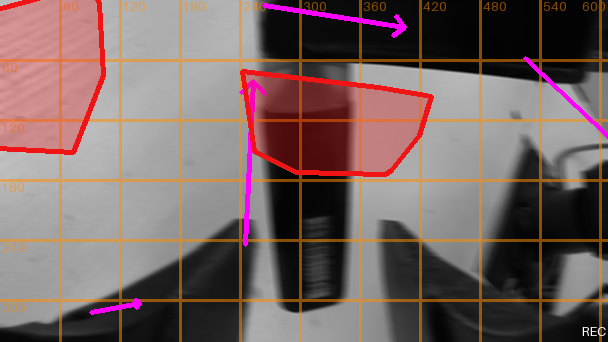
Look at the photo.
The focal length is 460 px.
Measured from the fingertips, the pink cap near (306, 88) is 5 cm away.
